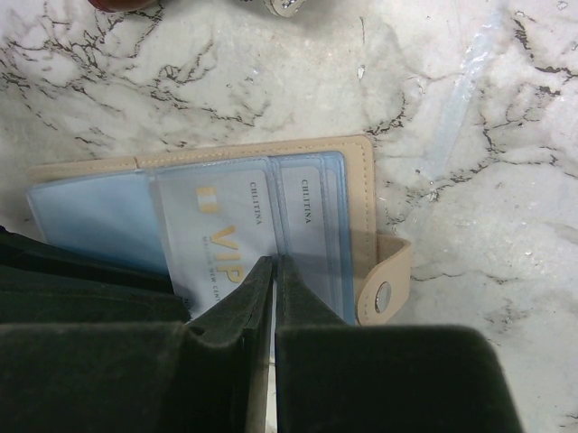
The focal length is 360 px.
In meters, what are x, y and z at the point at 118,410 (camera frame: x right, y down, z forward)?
(-0.014, 0.016, 0.029)

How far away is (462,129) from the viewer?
12.8 cm

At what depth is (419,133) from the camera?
5.20 inches

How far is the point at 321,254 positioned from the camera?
0.485 ft

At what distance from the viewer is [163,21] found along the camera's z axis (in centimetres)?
14.0

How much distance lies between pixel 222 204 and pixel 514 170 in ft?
0.37

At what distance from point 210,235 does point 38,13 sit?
120mm

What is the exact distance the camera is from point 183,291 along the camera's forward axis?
6.46 inches

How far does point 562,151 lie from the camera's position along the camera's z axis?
0.12 metres

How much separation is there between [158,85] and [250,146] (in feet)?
0.15

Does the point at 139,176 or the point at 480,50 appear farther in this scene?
the point at 139,176

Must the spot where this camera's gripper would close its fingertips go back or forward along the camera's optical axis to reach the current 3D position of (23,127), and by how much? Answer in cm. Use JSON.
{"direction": "forward", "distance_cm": 2.0}

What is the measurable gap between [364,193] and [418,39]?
5.8 centimetres

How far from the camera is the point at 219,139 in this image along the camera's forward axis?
14.9 centimetres

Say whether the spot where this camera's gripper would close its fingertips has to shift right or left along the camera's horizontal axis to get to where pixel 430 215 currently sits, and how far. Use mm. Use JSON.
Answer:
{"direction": "right", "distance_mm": 61}

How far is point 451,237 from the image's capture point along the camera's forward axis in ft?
0.46

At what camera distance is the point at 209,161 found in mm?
152

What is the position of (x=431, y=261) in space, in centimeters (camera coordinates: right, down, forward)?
(5.8, 1.8, 14.6)

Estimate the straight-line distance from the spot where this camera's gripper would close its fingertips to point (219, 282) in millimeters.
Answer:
30

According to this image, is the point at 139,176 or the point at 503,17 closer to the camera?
the point at 503,17

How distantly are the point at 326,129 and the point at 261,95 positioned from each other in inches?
1.15

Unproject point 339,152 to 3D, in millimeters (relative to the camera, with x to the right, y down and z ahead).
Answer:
(19, -26, 139)

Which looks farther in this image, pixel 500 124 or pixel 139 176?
pixel 139 176

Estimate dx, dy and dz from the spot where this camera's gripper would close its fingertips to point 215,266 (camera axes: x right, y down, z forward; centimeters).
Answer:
(-2.8, 0.2, 0.8)

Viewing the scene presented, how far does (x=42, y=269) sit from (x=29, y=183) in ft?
0.20
